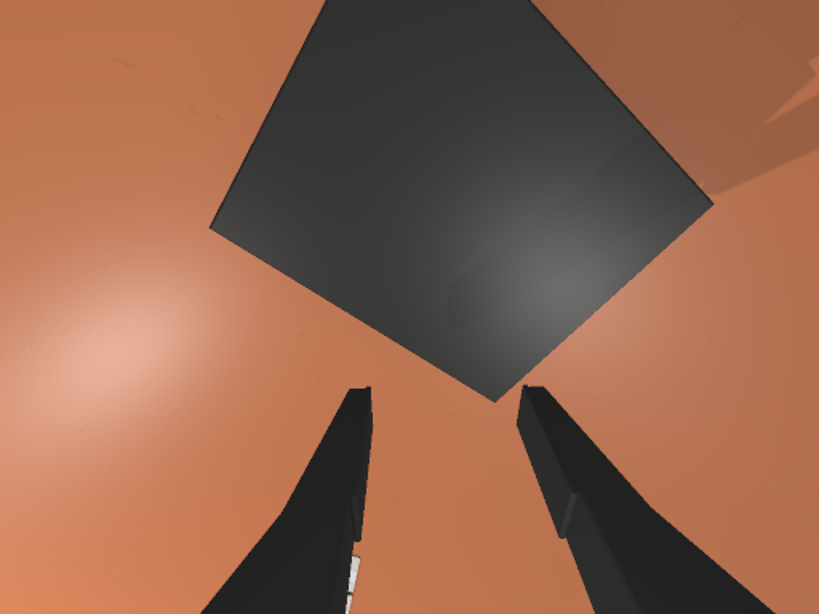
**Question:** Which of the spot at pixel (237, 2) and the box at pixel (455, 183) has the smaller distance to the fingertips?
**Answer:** The box

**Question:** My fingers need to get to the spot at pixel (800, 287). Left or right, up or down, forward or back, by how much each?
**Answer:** 15.5 cm right, 0.5 cm up, 6.5 cm forward

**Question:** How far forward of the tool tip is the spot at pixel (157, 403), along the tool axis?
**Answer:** 6.3 cm

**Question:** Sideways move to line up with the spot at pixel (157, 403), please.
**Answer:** 12.8 cm left

